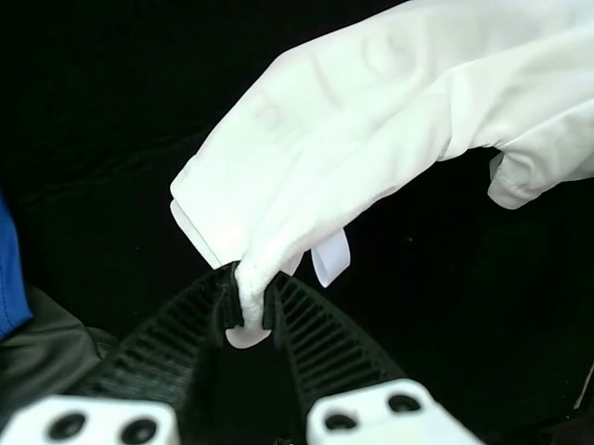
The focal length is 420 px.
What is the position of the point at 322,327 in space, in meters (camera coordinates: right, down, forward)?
(0.009, 0.027, 0.104)

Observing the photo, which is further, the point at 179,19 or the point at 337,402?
the point at 179,19

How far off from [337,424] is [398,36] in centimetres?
15.7

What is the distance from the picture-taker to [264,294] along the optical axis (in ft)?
0.426

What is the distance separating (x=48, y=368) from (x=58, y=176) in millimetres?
109

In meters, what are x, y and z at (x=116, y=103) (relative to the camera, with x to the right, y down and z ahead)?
(-0.095, -0.063, 0.236)

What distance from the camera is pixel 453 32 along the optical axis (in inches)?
6.96

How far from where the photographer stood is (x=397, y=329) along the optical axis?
0.253 metres

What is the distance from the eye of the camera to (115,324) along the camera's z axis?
252 millimetres

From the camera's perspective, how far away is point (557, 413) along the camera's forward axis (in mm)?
254

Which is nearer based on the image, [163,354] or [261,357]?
[163,354]

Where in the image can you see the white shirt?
[390, 102]

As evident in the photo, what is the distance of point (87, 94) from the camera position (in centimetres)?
23.6

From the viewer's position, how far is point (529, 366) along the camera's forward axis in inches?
9.87

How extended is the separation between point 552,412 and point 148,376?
26.7 centimetres

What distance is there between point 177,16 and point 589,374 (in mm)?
314

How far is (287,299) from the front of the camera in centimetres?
11.7
